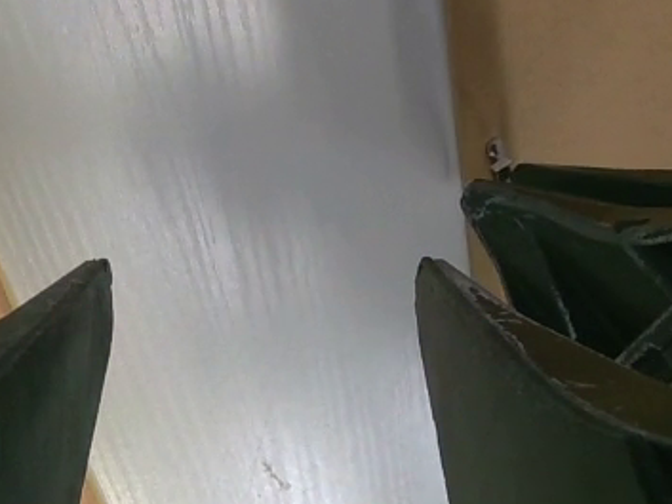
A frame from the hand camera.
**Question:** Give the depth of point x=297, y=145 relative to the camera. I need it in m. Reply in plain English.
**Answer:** Point x=297, y=145 appears at a camera distance of 0.221 m.

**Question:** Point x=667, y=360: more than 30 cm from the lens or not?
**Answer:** no

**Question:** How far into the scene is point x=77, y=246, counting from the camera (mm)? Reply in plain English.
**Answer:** Point x=77, y=246 is at a depth of 197 mm.

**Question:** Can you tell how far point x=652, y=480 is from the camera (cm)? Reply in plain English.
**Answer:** In this image, the depth of point x=652, y=480 is roughly 6.3 cm.

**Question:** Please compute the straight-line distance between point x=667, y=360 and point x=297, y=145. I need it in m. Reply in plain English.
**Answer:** Point x=667, y=360 and point x=297, y=145 are 0.113 m apart.

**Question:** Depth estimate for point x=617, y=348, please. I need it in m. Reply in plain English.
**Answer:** The estimated depth of point x=617, y=348 from the camera is 0.188 m.

